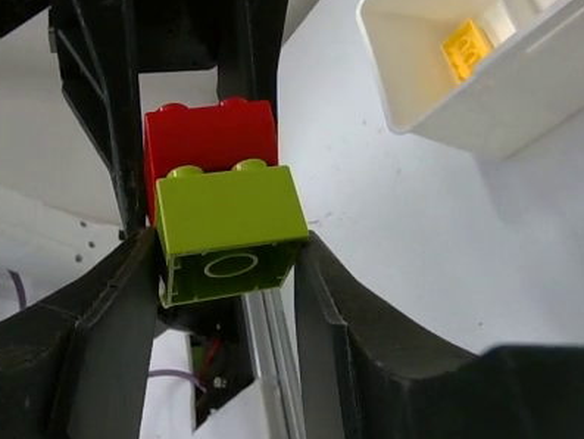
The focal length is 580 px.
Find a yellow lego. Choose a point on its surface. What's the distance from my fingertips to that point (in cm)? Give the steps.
Where the fingertips would meet: at (227, 240), depth: about 14.9 cm
Yellow lego: at (467, 46), depth: about 44.7 cm
Ahead = object depth - fingertip depth = 44.7 - 14.9 = 29.8 cm
Right of the fingertips: about 17.5 cm
Down from the fingertips: about -11.2 cm
Distance = sqrt(ahead^2 + right^2 + down^2) = sqrt(29.8^2 + 17.5^2 + (-11.2)^2) = 36.3 cm
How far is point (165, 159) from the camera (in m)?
0.138
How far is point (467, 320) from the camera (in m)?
0.384
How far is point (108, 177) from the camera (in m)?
0.864
